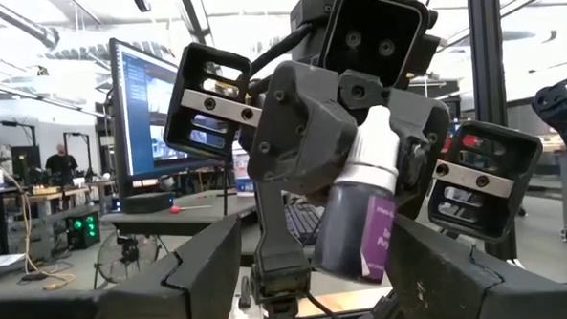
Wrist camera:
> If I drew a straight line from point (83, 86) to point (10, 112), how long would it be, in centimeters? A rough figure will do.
The distance is about 101 cm.
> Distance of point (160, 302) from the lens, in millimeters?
Around 50 mm.
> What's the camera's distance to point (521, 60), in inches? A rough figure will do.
About 158 in from the camera.
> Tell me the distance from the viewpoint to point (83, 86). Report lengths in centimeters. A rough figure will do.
480 cm or so.
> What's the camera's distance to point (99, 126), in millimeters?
5085 mm or so.
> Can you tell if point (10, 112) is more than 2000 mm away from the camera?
yes
